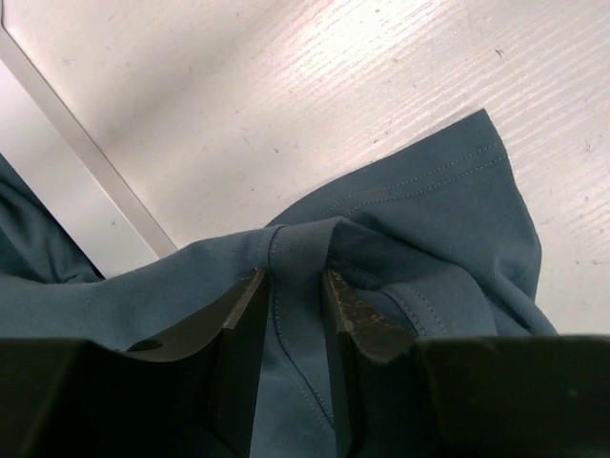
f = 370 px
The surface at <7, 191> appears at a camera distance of 17.0 centimeters.
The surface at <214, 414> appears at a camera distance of 6.7 centimeters.
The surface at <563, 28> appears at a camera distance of 14.1 centimeters.
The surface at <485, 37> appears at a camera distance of 14.6 centimeters.
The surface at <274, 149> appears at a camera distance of 16.9 centimeters.
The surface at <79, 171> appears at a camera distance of 16.7 centimeters.
